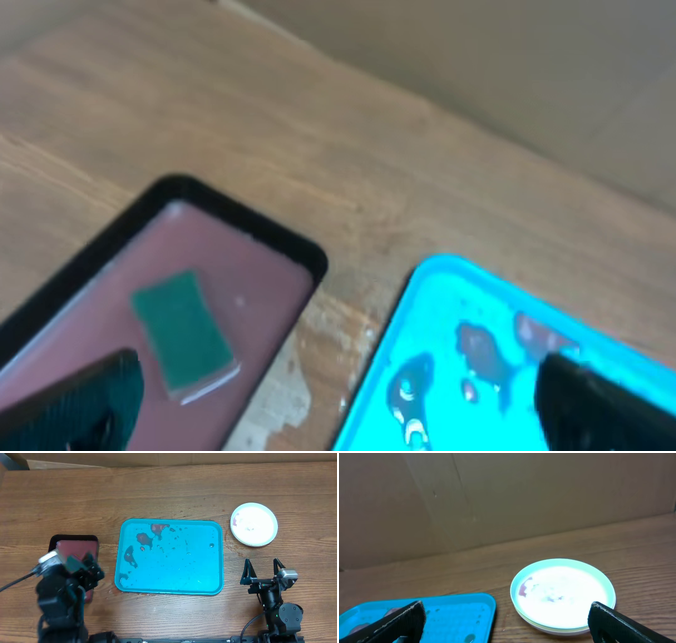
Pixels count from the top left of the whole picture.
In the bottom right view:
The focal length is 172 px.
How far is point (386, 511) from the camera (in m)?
0.627
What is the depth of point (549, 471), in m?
0.524
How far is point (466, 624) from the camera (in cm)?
32.8
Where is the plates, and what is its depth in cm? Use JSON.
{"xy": [563, 593], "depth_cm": 33.3}
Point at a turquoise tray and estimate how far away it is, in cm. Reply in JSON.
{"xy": [444, 608], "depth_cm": 38.3}
